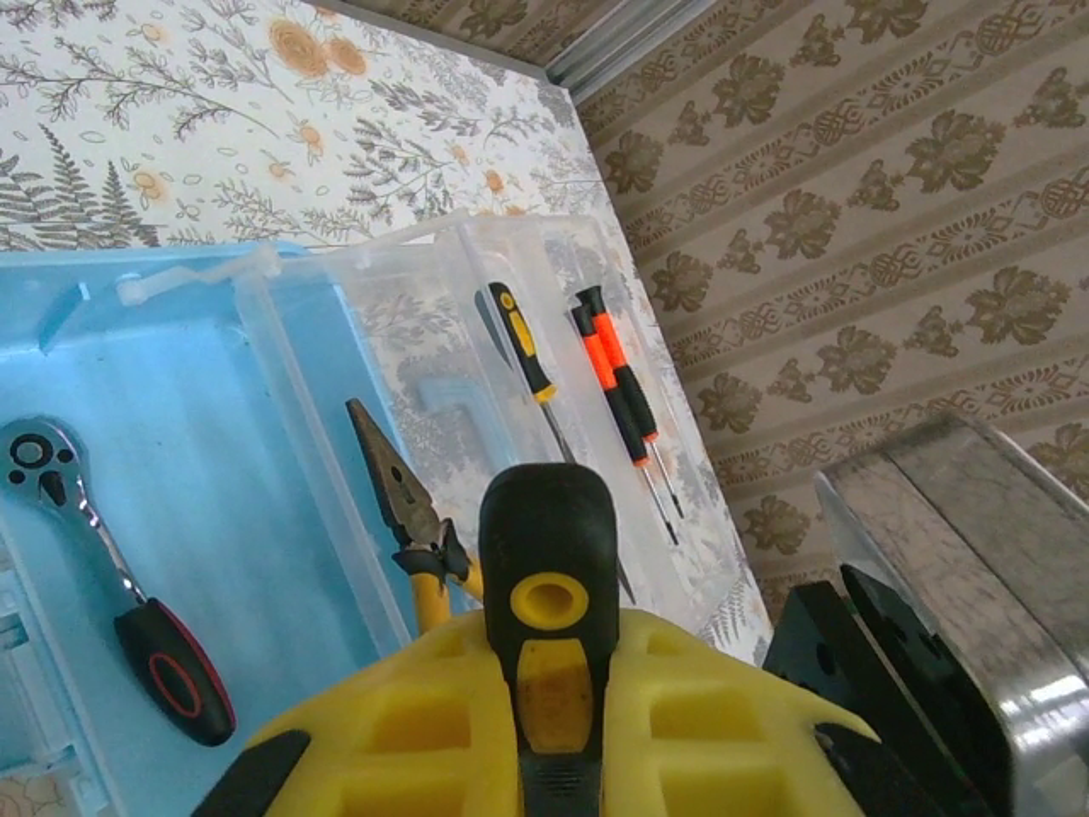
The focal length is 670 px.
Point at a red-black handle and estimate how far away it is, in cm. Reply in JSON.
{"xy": [164, 654], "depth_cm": 25.5}
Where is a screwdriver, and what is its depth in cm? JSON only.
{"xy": [584, 322], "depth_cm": 36.6}
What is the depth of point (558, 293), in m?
0.361
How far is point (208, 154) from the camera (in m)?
0.358
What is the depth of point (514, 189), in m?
0.571
